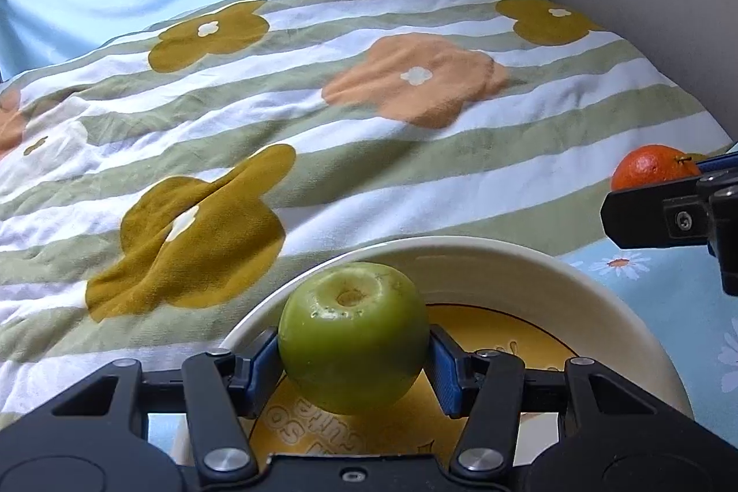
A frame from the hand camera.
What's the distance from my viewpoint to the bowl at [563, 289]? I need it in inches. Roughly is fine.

~7 in

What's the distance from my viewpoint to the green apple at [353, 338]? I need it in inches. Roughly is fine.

~5 in

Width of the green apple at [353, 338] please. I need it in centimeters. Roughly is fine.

~5 cm

